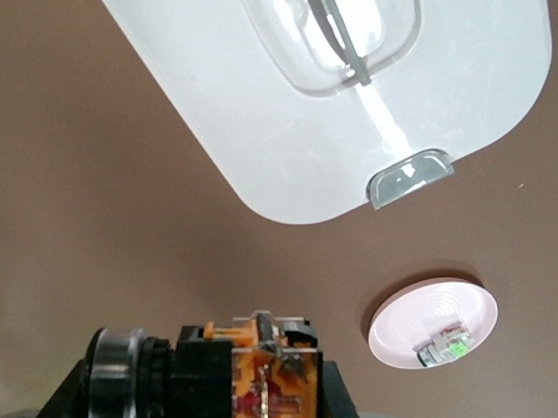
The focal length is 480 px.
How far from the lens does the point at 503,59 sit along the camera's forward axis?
1.079 ft

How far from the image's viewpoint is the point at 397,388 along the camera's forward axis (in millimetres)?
817

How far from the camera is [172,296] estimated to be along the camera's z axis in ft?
2.05

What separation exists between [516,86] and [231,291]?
0.41 metres

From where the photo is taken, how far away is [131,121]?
47.7cm

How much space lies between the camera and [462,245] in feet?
2.10

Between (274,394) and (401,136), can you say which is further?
(401,136)

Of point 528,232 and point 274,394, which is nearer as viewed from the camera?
point 274,394

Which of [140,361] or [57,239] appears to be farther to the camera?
[57,239]

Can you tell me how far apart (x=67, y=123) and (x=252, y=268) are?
0.920 feet

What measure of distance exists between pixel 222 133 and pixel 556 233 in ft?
1.68

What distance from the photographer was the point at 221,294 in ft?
2.08

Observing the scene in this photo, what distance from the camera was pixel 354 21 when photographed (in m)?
0.30

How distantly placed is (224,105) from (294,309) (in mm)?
408

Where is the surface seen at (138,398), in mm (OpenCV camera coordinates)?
(-38, 52, 128)

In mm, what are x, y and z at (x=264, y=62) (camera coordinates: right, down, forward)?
(-10, -93, 309)

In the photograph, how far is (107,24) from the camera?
0.42m
